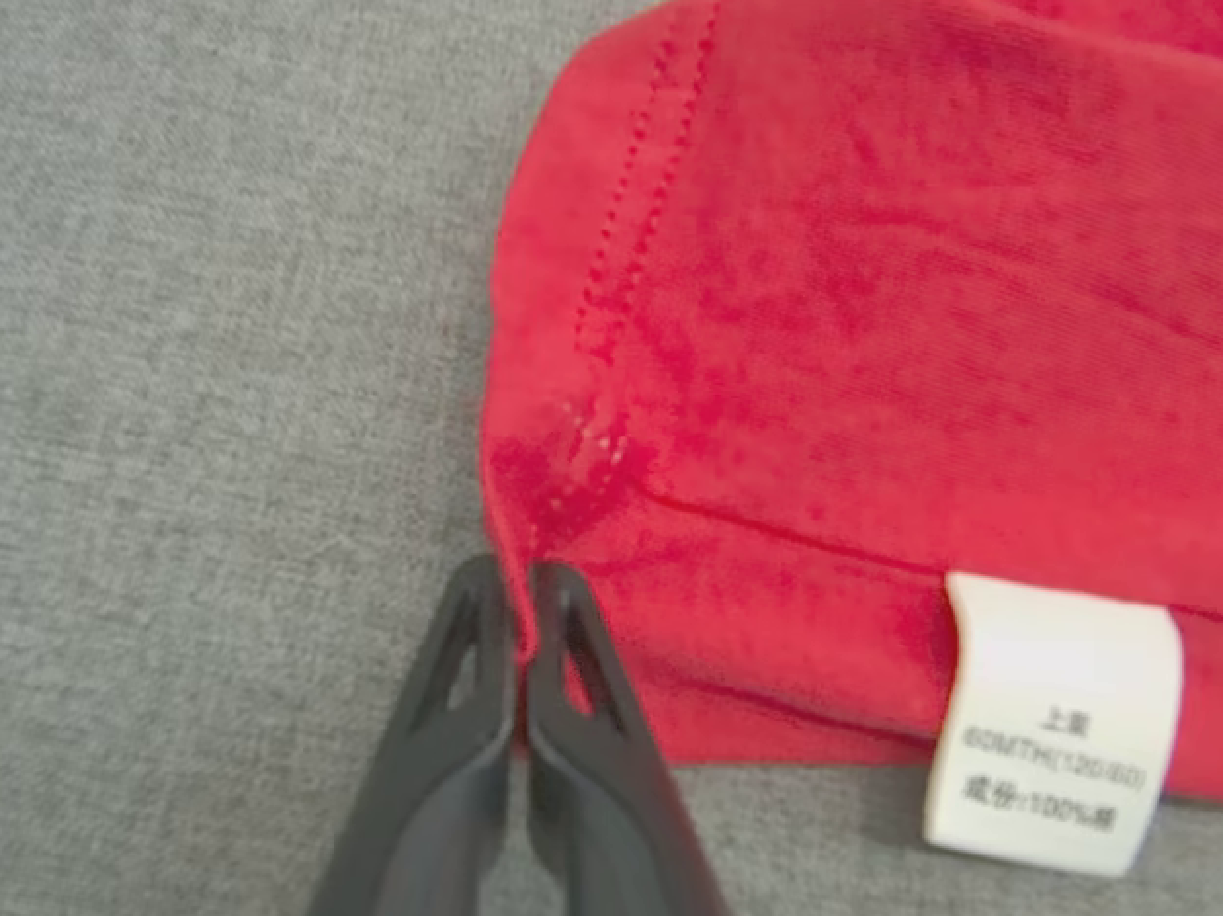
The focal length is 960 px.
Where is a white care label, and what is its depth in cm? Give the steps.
Pixel: (1067, 692)
Edges: (1025, 861), (1072, 592)
Apparent size = √((1072 - 1025)² + (861 - 592)²) = 273 px
Physical size ≈ 3.0 cm
Distance = focal length · physical size / apparent size = 960 · 3.0 / 273 = 10.5 cm
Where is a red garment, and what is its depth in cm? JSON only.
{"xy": [1120, 247], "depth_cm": 10.5}
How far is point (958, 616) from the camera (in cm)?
10.4
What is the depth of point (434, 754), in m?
0.075
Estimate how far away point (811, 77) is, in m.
0.106
